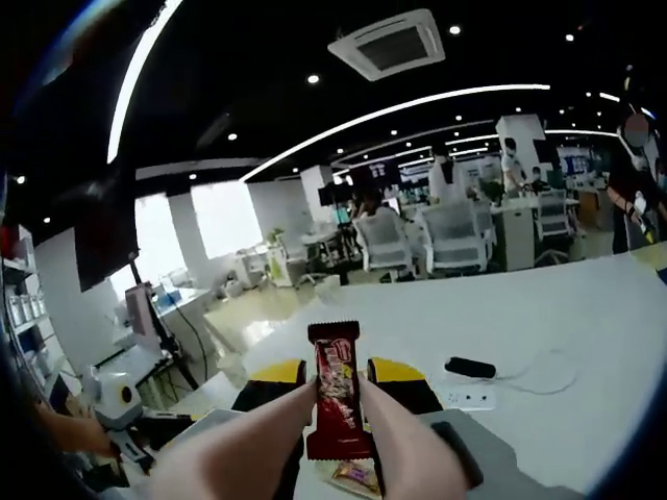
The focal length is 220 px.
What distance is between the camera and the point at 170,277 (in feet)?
11.45

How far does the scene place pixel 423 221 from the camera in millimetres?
1575

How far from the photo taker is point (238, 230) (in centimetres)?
496.6

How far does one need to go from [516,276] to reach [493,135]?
18.729 feet

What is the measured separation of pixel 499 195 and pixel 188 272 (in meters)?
5.57

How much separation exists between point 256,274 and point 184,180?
277.3 cm

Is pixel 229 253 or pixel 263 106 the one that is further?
pixel 229 253

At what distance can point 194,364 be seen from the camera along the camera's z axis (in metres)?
1.97

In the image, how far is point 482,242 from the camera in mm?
1366

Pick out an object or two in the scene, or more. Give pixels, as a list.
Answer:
- red snack bar (336,391)

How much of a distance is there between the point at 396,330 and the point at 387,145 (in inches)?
220.90

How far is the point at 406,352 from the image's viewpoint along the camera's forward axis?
1.632ft

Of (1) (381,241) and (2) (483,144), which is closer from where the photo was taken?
(1) (381,241)

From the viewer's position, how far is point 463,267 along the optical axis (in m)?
1.50

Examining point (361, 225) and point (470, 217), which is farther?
point (361, 225)

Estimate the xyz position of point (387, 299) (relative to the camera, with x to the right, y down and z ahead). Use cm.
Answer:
(19.3, 15.8, 82.0)

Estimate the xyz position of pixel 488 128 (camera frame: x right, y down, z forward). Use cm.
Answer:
(389.4, -333.4, 394.5)

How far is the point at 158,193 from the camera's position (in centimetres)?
339.5
